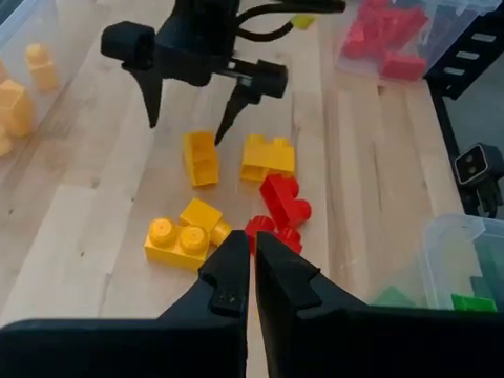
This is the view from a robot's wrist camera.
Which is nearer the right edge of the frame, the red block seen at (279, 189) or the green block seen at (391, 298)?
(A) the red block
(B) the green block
B
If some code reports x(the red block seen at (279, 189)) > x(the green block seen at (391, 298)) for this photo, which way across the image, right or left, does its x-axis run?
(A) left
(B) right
A
